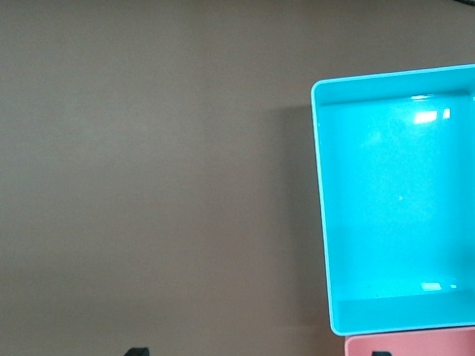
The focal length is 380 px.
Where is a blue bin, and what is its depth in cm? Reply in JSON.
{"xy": [417, 147], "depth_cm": 54.1}
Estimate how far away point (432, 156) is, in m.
0.542
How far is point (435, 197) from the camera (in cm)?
55.0
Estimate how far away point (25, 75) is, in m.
0.547
